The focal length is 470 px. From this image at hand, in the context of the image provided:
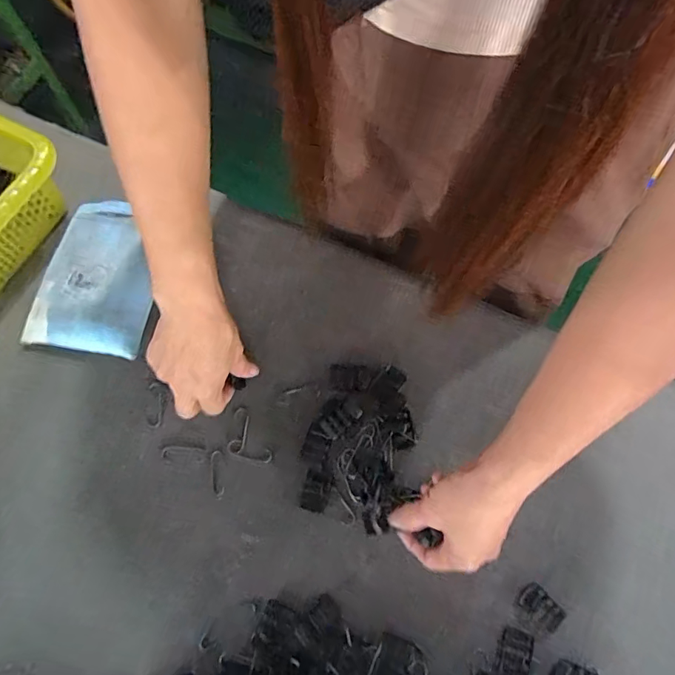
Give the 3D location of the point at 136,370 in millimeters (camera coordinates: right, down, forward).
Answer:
(-196, 32, 462)

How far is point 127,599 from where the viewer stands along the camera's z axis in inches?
15.99

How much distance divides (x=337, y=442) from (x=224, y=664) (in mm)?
199

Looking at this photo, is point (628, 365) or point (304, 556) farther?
point (304, 556)

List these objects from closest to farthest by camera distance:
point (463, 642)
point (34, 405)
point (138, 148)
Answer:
1. point (138, 148)
2. point (463, 642)
3. point (34, 405)

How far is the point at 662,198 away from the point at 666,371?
91 millimetres

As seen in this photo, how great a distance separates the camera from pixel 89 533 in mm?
425

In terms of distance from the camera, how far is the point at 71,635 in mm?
398

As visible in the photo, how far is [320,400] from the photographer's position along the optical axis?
451mm

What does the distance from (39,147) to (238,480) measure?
0.363m

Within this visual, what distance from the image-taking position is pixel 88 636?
0.397m

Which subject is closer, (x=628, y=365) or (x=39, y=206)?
(x=628, y=365)

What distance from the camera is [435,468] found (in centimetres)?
43.5

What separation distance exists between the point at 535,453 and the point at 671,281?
0.402 ft

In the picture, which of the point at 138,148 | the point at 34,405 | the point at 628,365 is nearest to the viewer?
the point at 628,365

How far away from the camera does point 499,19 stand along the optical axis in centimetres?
26.7

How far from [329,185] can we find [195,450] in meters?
0.283

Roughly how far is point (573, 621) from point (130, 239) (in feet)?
1.755

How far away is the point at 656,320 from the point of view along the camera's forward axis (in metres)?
0.250

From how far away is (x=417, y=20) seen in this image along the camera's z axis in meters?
0.286

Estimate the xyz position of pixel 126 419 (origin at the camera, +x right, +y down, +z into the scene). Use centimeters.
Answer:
(-20.1, 7.8, 45.2)

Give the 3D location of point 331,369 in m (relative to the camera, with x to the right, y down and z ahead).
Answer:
(-0.005, 0.031, 0.462)
